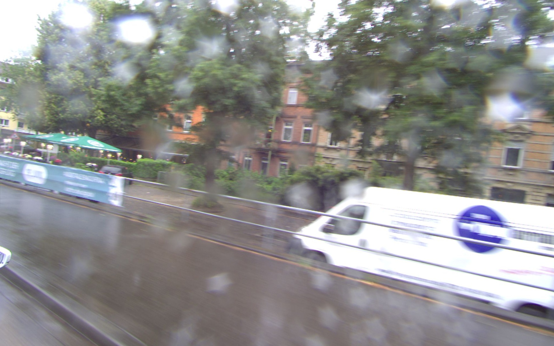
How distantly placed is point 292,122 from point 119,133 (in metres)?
19.9

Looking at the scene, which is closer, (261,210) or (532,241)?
(532,241)

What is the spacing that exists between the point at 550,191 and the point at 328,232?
2269 cm

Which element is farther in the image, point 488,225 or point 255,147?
point 255,147

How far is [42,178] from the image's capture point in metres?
8.48

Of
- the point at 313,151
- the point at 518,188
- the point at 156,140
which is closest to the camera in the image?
the point at 518,188

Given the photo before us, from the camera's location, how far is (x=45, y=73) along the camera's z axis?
1184 inches

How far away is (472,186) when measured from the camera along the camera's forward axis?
44.4 ft

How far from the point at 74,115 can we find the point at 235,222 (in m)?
24.2

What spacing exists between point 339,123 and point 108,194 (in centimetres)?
843

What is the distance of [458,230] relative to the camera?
18.4 feet

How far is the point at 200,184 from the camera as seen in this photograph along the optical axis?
24.5 m

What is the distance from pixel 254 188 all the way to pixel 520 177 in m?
20.5

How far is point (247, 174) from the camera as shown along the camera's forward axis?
27560 mm

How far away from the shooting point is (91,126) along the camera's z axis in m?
30.8

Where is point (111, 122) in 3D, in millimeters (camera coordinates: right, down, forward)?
(-17996, -6033, 30736)

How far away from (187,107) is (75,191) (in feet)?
14.4

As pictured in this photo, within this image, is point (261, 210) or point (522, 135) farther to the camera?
point (522, 135)

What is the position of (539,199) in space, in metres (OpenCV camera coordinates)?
(18.61, 1.32, 20.31)

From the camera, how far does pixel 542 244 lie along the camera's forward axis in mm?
5076

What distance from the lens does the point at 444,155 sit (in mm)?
14127

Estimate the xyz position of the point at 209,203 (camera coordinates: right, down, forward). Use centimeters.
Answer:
(-387, 127, 1607)

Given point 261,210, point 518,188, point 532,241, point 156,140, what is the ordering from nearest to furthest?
point 532,241
point 261,210
point 518,188
point 156,140
